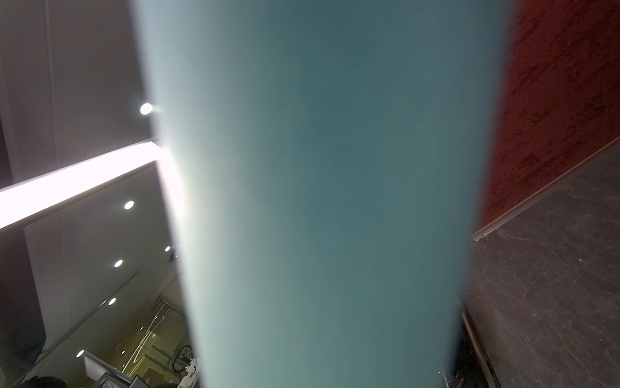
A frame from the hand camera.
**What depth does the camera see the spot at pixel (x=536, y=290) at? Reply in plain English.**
Measured from the camera, the spot at pixel (x=536, y=290) is 417 millimetres away.

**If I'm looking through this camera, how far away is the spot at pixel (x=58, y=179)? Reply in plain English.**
From where the picture was taken, the spot at pixel (x=58, y=179) is about 465 millimetres away.

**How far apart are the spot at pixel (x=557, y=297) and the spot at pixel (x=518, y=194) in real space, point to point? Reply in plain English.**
The 3D distance between the spot at pixel (x=557, y=297) and the spot at pixel (x=518, y=194) comes to 289 millimetres.

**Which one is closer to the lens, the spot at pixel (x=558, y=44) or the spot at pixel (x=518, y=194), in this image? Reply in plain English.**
Of the spot at pixel (x=558, y=44) and the spot at pixel (x=518, y=194), the camera is closer to the spot at pixel (x=558, y=44).

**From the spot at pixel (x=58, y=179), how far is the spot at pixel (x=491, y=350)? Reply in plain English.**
As the crow flies, the spot at pixel (x=58, y=179) to the spot at pixel (x=491, y=350) is 947 millimetres.

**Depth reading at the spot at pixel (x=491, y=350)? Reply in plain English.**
The spot at pixel (x=491, y=350) appears at a camera distance of 422 millimetres.

